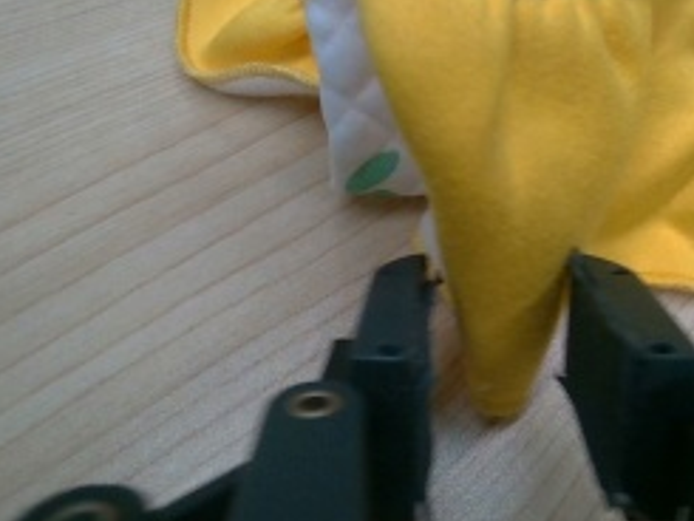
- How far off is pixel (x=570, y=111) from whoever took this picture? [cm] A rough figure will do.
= 8
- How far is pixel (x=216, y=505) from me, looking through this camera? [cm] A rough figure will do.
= 7
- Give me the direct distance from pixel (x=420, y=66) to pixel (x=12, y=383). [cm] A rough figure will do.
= 10
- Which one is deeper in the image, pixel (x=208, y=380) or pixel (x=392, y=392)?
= pixel (x=208, y=380)
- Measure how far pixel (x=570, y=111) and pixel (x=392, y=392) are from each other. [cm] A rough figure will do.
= 5
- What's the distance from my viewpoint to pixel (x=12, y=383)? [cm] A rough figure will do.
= 13
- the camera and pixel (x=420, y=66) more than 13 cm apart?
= no
